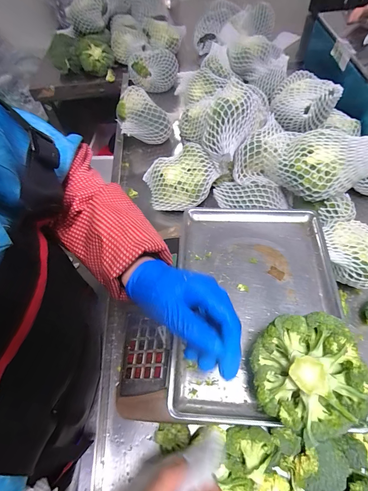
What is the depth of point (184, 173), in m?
0.58
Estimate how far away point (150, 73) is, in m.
0.88
